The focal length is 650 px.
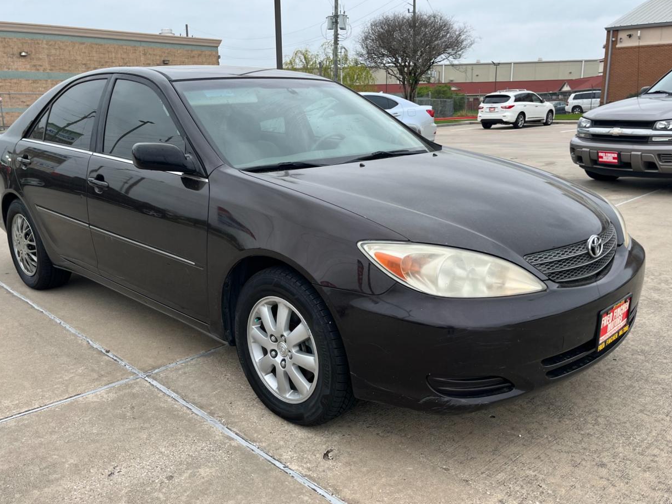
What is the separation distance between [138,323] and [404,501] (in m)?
2.38

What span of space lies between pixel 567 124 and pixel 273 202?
26991 mm

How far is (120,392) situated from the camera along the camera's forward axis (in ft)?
10.4

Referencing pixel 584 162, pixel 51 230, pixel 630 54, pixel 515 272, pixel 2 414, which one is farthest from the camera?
pixel 630 54

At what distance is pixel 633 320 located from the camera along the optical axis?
118 inches

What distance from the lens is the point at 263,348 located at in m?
2.88

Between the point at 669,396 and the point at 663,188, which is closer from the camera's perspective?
the point at 669,396

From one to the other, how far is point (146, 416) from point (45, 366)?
905 mm

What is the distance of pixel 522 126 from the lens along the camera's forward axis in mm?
25485

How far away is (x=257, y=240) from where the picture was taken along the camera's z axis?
2742mm

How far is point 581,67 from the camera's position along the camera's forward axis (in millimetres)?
75700

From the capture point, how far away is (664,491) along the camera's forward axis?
2354 mm

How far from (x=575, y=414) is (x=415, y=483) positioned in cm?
92

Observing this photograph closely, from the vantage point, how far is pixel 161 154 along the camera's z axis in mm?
3018

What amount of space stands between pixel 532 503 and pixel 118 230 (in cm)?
249

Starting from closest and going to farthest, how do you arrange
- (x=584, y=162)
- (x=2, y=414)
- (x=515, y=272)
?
1. (x=515, y=272)
2. (x=2, y=414)
3. (x=584, y=162)

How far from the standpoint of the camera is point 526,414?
115 inches

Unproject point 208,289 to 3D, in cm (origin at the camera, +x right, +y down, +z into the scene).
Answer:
(-61, 18, 306)

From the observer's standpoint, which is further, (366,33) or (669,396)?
(366,33)

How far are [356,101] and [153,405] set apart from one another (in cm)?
225

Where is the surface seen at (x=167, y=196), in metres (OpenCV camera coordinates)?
(-0.84, -0.27, 3.20)

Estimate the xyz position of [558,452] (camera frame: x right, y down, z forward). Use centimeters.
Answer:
(90, 81, 262)

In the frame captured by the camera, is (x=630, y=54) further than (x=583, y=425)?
Yes
